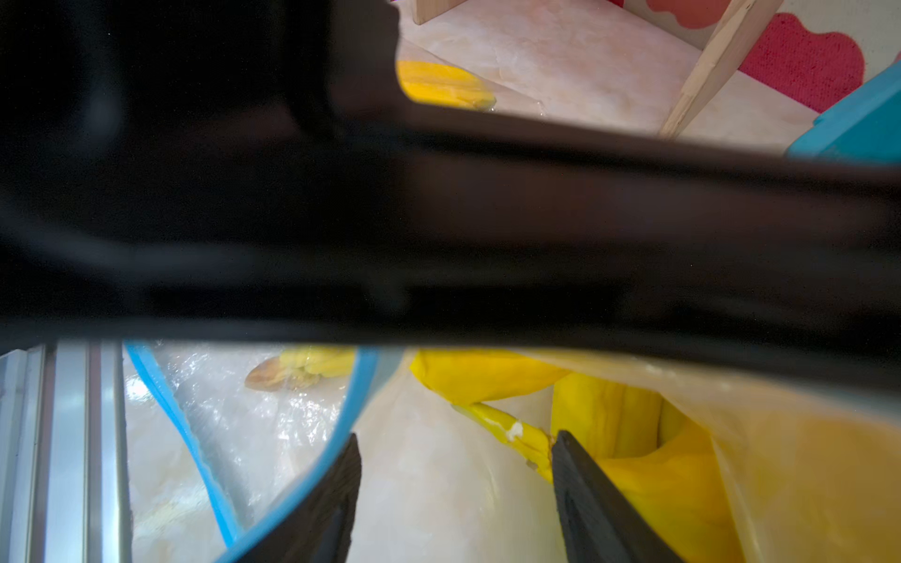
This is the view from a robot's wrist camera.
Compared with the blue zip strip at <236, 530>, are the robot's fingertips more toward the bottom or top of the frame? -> Top.
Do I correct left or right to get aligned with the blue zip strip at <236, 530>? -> Left.
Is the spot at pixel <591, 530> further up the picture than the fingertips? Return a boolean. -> False.
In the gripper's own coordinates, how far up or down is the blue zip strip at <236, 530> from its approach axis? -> Down: 119 millimetres.
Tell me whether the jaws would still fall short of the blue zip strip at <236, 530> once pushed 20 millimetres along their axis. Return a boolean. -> True
